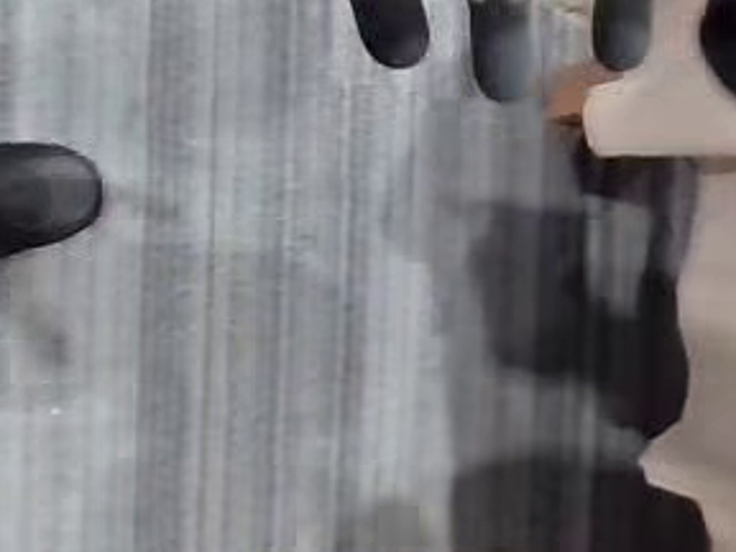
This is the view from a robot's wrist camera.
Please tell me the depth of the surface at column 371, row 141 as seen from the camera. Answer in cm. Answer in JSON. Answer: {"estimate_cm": 60.3}
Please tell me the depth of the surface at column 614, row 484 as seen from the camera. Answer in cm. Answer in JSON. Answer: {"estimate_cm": 68.9}
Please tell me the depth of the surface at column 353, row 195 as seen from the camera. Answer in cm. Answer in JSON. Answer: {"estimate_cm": 60.7}
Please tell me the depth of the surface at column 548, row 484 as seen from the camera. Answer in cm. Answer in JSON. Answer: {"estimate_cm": 67.3}
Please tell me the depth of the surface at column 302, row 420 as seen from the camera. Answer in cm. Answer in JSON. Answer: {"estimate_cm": 62.6}
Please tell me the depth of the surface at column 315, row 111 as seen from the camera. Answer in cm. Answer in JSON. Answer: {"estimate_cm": 59.2}
